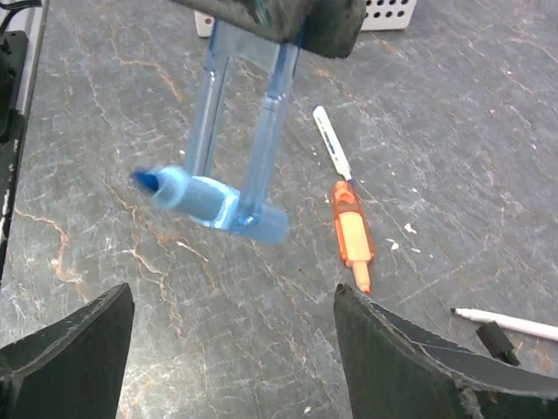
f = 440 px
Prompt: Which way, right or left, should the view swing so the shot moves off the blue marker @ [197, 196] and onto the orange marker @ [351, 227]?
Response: Right.

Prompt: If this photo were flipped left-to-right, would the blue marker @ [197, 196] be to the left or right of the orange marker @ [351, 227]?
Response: Right.

